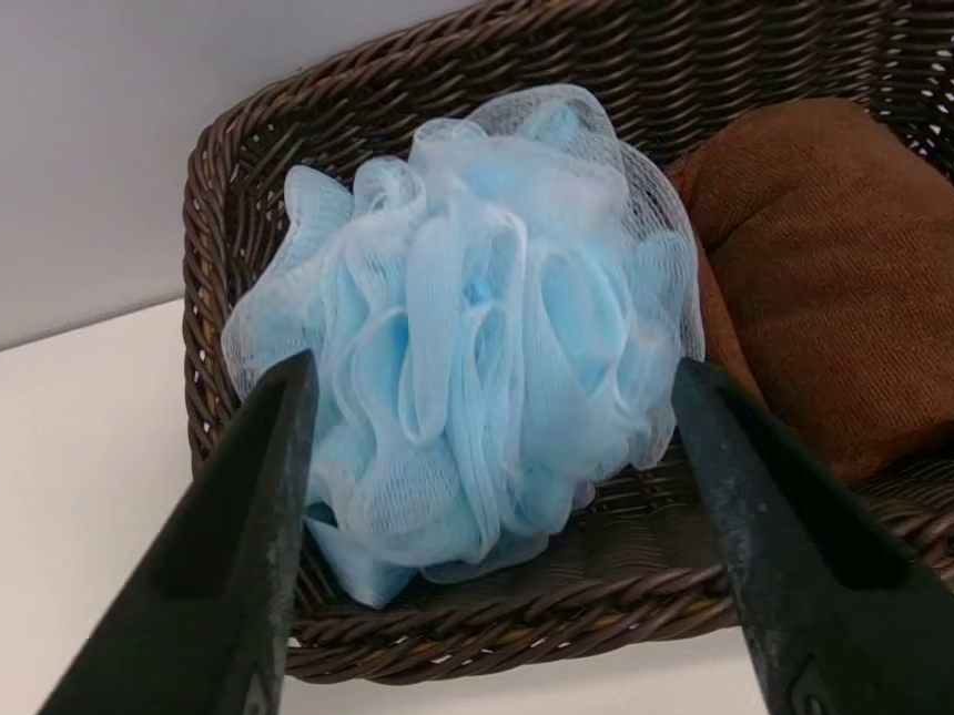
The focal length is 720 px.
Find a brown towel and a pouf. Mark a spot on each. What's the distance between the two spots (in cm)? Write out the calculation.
Brown towel: at (889, 288), depth ≈ 20.2 cm
Pouf: at (465, 332), depth ≈ 17.4 cm
Difference across the image ≈ 12.2 cm
Depth difference = 20.2 − 17.4 = 2.8 cm
Total distance = √(difference across the image² + depth difference²) = √(12.2² + 2.8²) = 12.5 cm
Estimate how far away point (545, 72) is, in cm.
24.2
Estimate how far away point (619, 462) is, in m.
0.199
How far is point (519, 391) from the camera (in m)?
0.176
